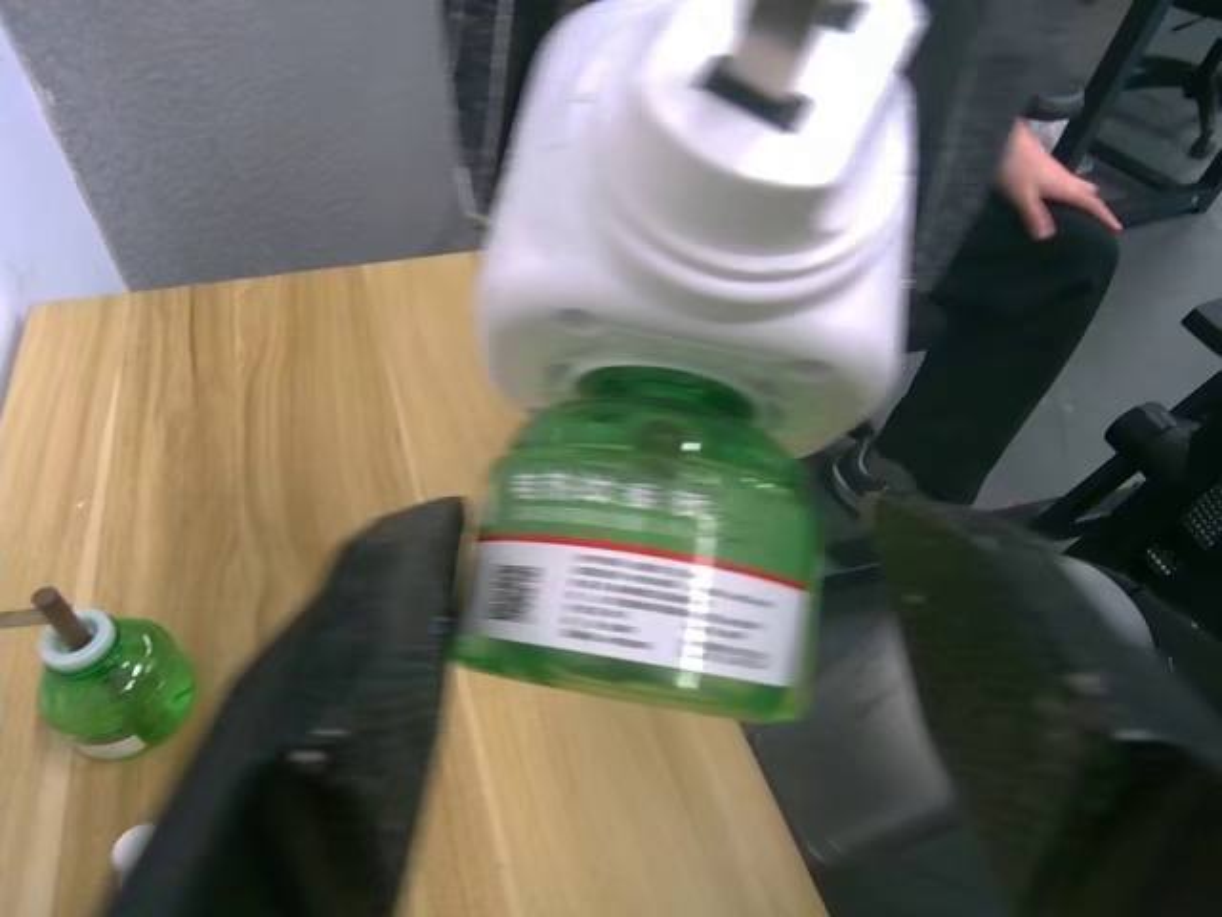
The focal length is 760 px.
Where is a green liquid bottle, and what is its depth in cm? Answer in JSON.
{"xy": [642, 564], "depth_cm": 7.4}
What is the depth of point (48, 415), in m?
0.376
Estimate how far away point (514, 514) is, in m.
0.081
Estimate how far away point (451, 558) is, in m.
0.078
